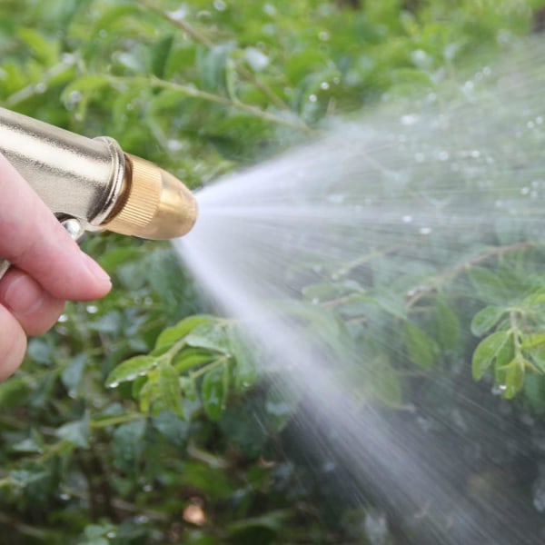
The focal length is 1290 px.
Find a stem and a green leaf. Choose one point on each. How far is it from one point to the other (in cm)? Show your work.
Stem: pixel (463, 267), depth ≈ 60.4 cm
Green leaf: pixel (242, 361), depth ≈ 56.5 cm
Gap in the image plane ≈ 11.0 cm
Depth gap = 60.4 − 56.5 = 3.9 cm
Distance = √(gap in the image plane² + depth gap²) = √(11.0² + 3.9²) = 11.7 cm
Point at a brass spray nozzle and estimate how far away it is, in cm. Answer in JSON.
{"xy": [152, 203], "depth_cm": 54.7}
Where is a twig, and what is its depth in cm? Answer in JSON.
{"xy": [211, 98], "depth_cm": 71.6}
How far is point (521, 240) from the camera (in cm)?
61.8
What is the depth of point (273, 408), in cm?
61.3
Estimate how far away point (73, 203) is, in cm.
52.2
